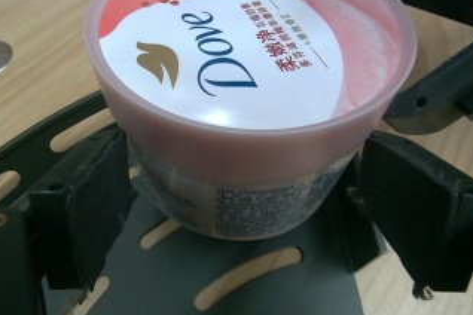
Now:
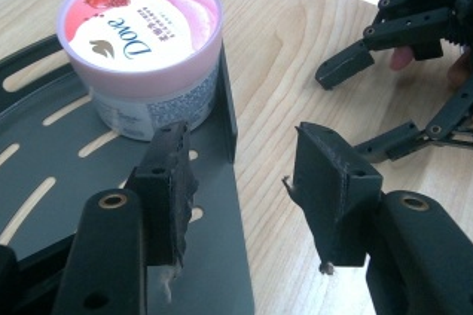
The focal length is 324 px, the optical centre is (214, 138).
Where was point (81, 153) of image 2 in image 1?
[143, 243]
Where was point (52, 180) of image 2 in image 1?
[105, 282]
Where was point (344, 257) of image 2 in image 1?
on the gripper
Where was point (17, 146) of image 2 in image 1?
hidden
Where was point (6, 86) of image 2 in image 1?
[54, 146]
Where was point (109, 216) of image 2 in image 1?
on the gripper
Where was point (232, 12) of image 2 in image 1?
hidden
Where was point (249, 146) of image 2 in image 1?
hidden
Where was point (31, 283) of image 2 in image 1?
on the gripper
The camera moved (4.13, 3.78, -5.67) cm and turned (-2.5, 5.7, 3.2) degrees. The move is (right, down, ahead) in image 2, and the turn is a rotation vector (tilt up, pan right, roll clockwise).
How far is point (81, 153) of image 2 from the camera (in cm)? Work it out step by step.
Same point in image 1: (143, 243)
Lens distortion: small
Corrected for the turn = (143, 243) rotated by (2.5, -5.7, -3.2) degrees = (115, 235)
Disparity in y = 235 - 153 = 82 px
Pixels from centre = 235 - 138 = 97 px
Depth = (focal length * move down - pixels from centre * move ahead) / disparity = (324 * 3.78 - 97 * (-5.67)) / 82 = (1224.72 - (-549.99)) / 82 = 1774.71 / 82 = 21.6 cm
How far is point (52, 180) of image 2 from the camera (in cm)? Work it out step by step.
Same point in image 1: (105, 282)
Lens distortion: small
Corrected for the turn = (105, 282) rotated by (2.5, -5.7, -3.2) degrees = (78, 277)
Disparity in y = 277 - 180 = 97 px
Pixels from centre = 277 - 138 = 139 px
Depth = (focal length * move down - pixels from centre * move ahead) / disparity = (324 * 3.78 - 139 * (-5.67)) / 97 = (1224.72 - (-788.13)) / 97 = 2012.85 / 97 = 20.8 cm
